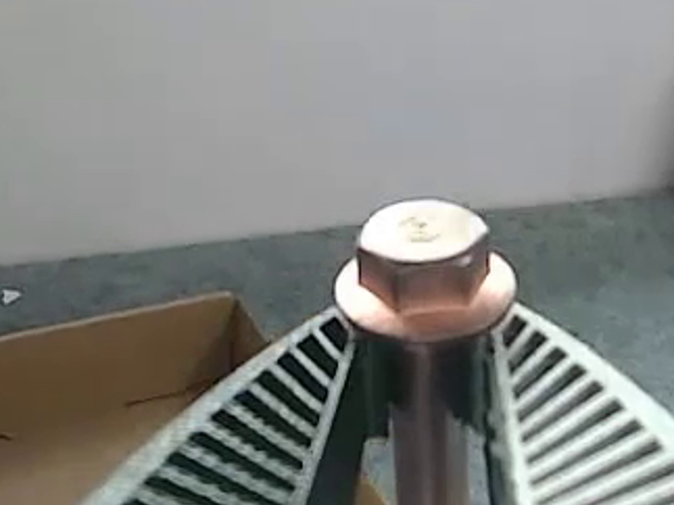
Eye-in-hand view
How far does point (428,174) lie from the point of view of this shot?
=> 0.612m
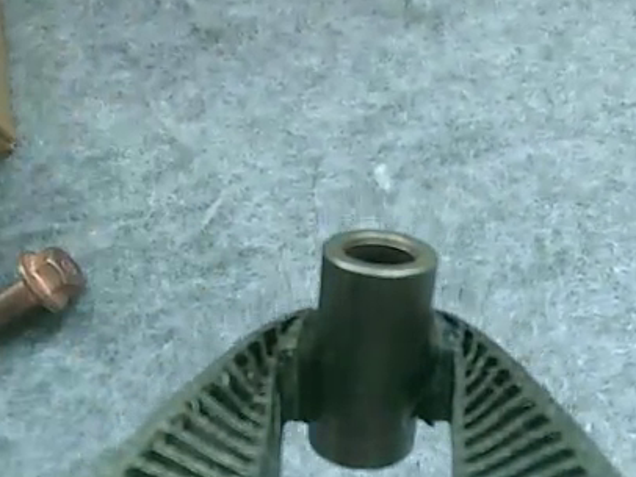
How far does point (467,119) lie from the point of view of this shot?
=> 0.223m
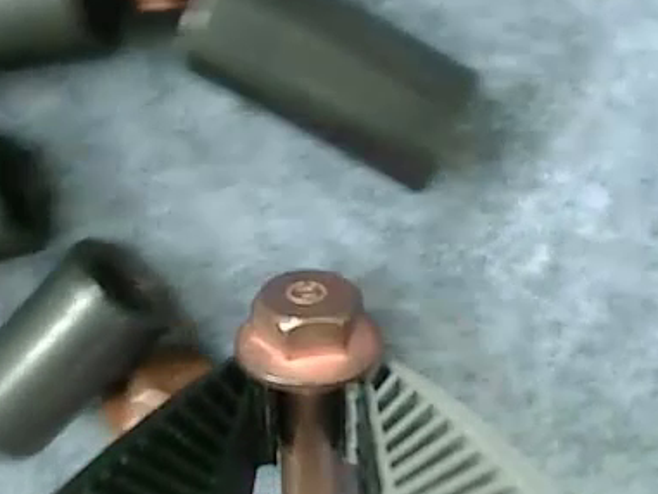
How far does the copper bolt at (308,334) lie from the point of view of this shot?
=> 0.105m
